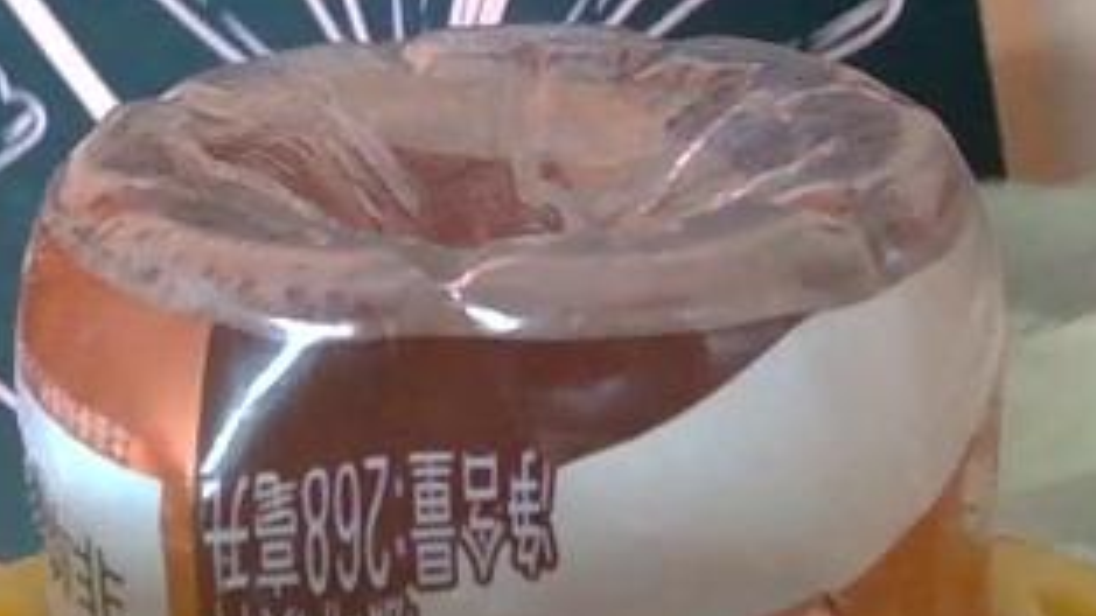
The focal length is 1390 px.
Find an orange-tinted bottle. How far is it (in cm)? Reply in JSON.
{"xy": [512, 393], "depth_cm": 6.0}
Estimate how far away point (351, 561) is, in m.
0.06
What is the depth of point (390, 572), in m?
0.06
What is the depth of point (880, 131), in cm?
8.4
